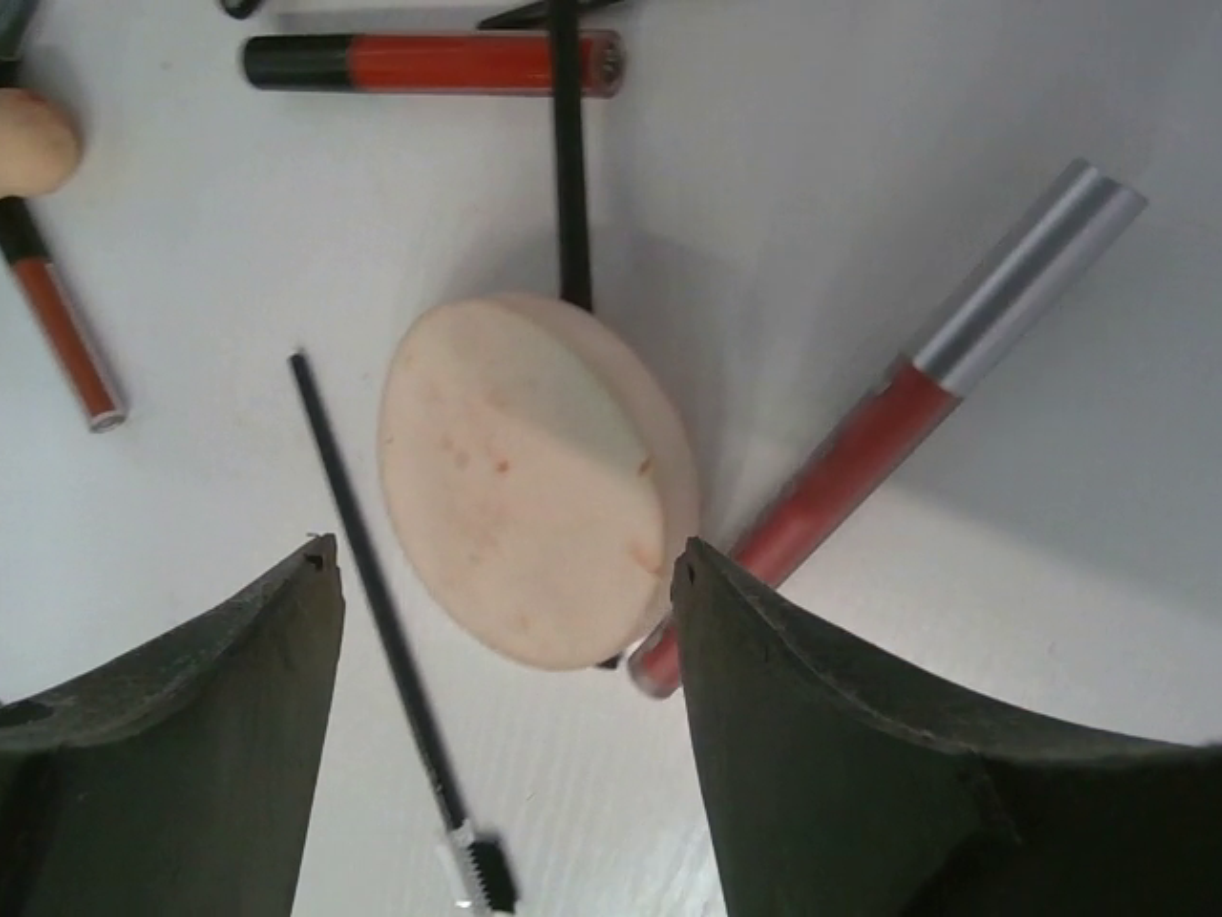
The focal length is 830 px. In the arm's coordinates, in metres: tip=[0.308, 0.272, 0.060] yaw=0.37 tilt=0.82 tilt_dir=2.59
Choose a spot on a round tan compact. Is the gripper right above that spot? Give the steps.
Round tan compact: at (535, 444)
Where the gripper would land: (579, 511)
Gap right in the picture ≈ -0.011 m
Gap up in the picture ≈ 0.012 m
Picture right, in the arm's axes = (cos(yaw), sin(yaw)) = (cos(0.37), sin(0.37)) = (0.932, 0.362)
Picture up, in the arm's axes = (-sin(yaw), cos(yaw)) = (-0.362, 0.932)
Move = gap right × picture right + gap up × picture up = -0.011 × (0.932, 0.362) + 0.012 × (-0.362, 0.932) = (-0.015, 0.007) m
Target = tip + move = (0.308, 0.272) + (-0.015, 0.007) = (0.293, 0.279) m
Distance to move = √((-0.015)² + 0.007²) = 0.017 m
Lined up (within 0.02 m)? 0.017 < 0.02, so yes
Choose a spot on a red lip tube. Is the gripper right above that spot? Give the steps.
Red lip tube: at (428, 62)
Where the gripper would land: (579, 511)
Gap right in the picture ≈ -0.048 m
Gap up in the picture ≈ 0.093 m
Picture right, in the arm's axes = (cos(yaw), sin(yaw)) = (cos(0.37), sin(0.37)) = (0.932, 0.362)
Picture up, in the arm's axes = (-sin(yaw), cos(yaw)) = (-0.362, 0.932)
Move = gap right × picture right + gap up × picture up = -0.048 × (0.932, 0.362) + 0.093 × (-0.362, 0.932) = (-0.078, 0.069) m
Target = tip + move = (0.308, 0.272) + (-0.078, 0.069) = (0.230, 0.341) m
Distance to move = √((-0.078)² + 0.069²) = 0.104 m
Lined up (within 0.02 m)? 0.104 ≥ 0.02, so no
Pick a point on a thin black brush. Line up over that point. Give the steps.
Thin black brush: at (489, 883)
Where the gripper would land: (579, 511)
Gap right in the picture ≈ -0.036 m
Gap up in the picture ≈ -0.128 m
Picture right, in the arm's axes = (cos(yaw), sin(yaw)) = (cos(0.37), sin(0.37)) = (0.932, 0.362)
Picture up, in the arm's axes = (-sin(yaw), cos(yaw)) = (-0.362, 0.932)
Move = gap right × picture right + gap up × picture up = -0.036 × (0.932, 0.362) + (-0.128) × (-0.362, 0.932) = (0.013, -0.132) m
Target = tip + move = (0.308, 0.272) + (0.013, -0.132) = (0.321, 0.140) m
Distance to move = √(0.013² + (-0.132)²) = 0.133 m
Lined up before the move (within 0.02 m)? 0.133 ≥ 0.02, so no
